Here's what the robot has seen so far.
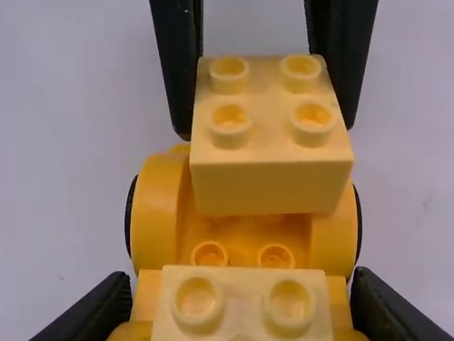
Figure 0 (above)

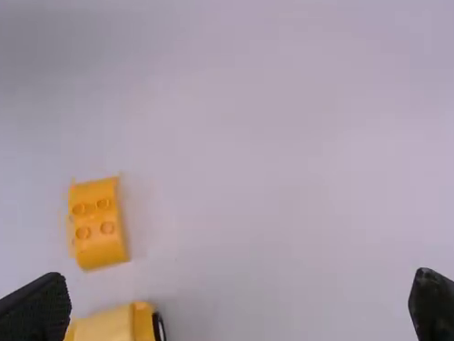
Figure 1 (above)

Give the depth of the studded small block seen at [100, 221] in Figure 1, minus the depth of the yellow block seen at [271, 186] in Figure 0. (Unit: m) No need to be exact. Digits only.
0.17

